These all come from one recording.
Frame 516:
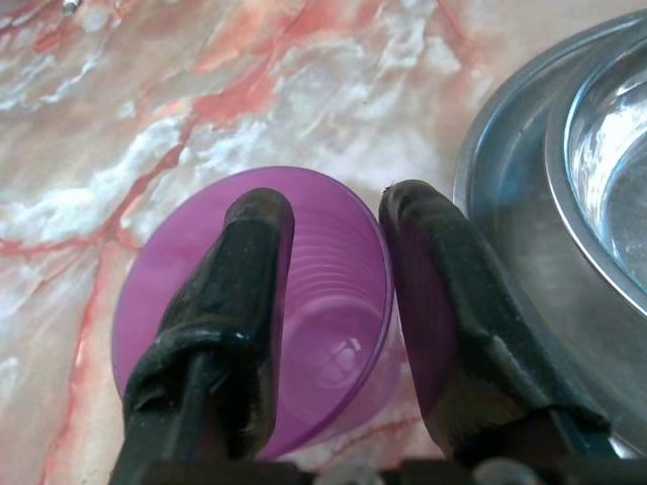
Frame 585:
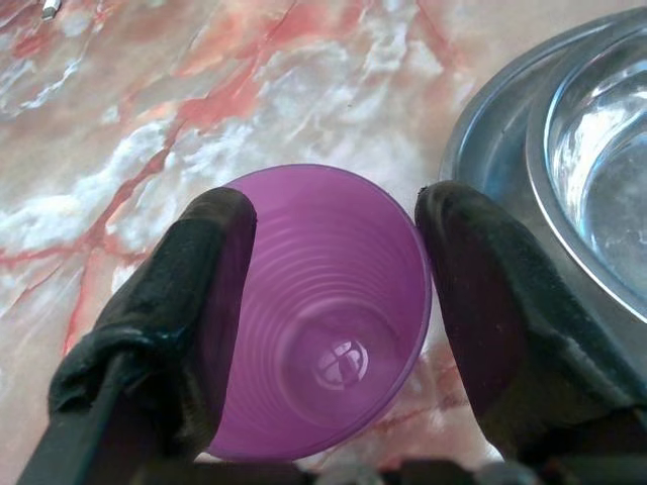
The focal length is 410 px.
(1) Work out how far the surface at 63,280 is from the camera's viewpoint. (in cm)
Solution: 23.9
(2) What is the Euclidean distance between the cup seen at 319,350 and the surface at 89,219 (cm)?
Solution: 18.8
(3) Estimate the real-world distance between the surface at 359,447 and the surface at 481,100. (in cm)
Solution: 16.6
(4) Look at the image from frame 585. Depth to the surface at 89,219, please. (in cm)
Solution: 26.2
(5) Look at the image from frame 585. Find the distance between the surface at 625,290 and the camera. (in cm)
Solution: 12.3
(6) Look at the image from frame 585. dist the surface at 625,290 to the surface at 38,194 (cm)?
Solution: 33.9
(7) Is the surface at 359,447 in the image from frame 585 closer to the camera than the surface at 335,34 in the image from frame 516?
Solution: yes
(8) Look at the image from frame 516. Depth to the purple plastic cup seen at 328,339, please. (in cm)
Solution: 17.5
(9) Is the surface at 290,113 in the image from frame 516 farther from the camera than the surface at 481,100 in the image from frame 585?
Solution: yes
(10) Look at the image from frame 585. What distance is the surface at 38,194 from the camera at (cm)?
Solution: 28.9
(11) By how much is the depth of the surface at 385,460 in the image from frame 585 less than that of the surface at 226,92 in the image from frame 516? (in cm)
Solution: 14.2
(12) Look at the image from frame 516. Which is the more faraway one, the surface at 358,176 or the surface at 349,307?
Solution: surface at 358,176
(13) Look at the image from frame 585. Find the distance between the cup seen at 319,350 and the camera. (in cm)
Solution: 16.0
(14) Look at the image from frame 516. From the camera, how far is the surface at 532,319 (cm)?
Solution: 6.2
